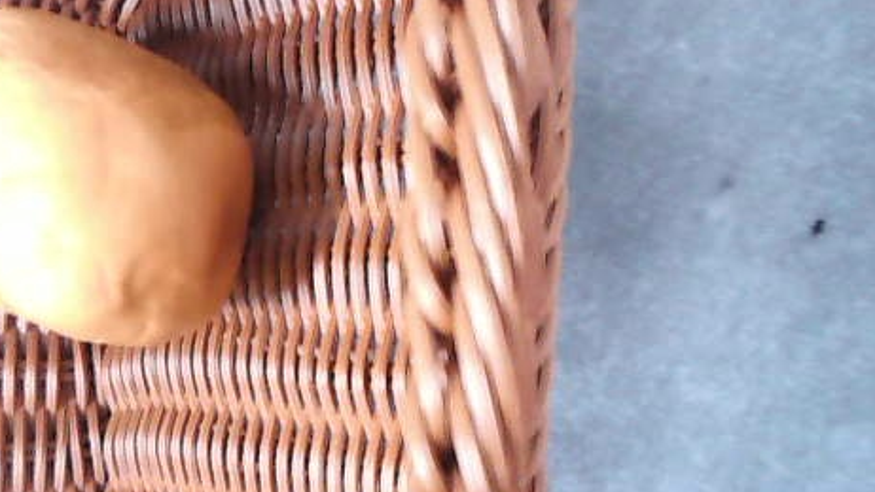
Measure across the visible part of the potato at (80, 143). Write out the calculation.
Actual size: about 5.7 cm
Opposite edges: (23, 316), (116, 36)
Apparent size = sqrt((116 - 23)^2 + (316 - 36)^2) = 295 px
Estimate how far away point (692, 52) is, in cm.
21.9
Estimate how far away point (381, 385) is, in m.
0.163
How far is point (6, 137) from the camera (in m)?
0.148
